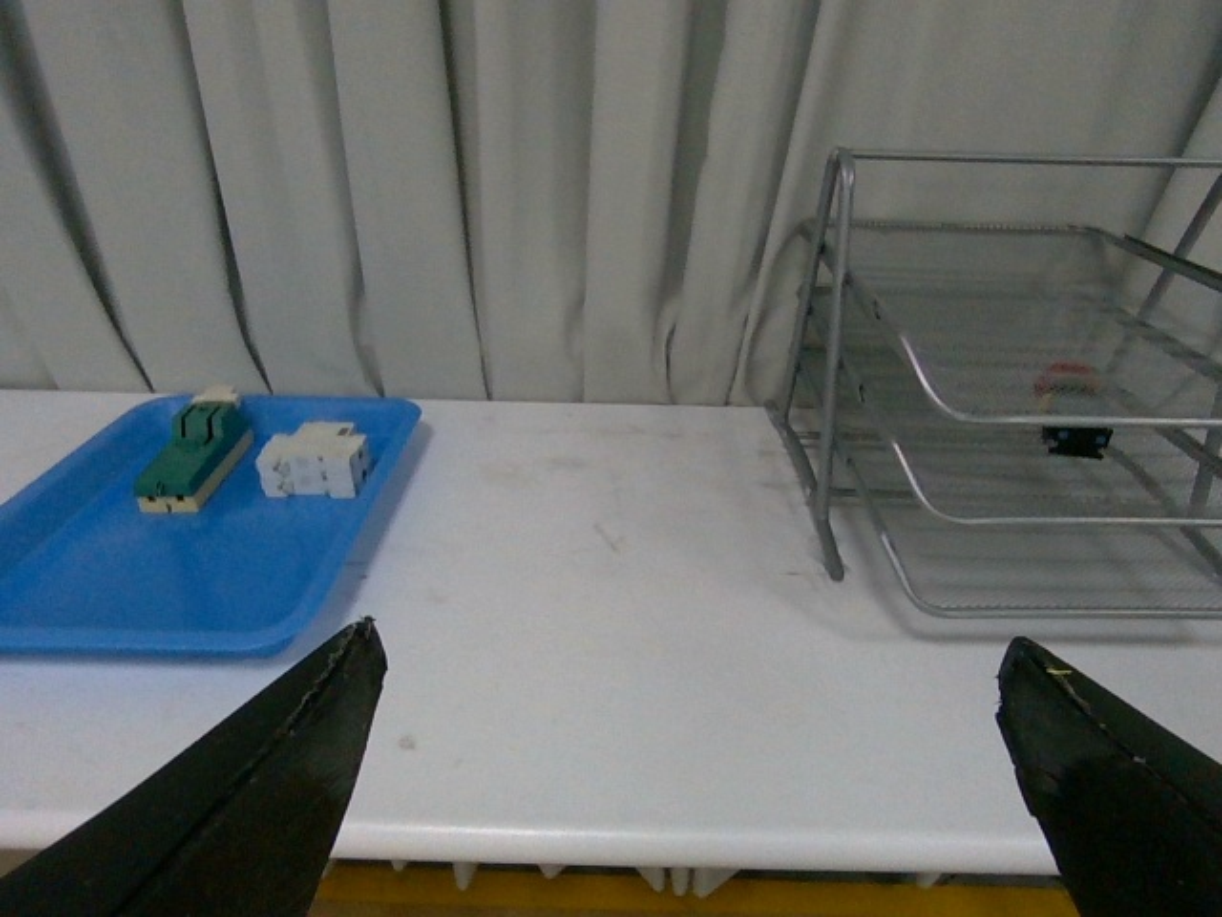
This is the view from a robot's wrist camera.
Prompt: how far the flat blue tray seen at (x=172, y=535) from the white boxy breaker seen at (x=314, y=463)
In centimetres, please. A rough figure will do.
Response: Approx. 11 centimetres

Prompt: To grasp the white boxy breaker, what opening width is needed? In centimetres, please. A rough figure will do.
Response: Approx. 9 centimetres

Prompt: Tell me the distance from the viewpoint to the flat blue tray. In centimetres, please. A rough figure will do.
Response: Approx. 56 centimetres

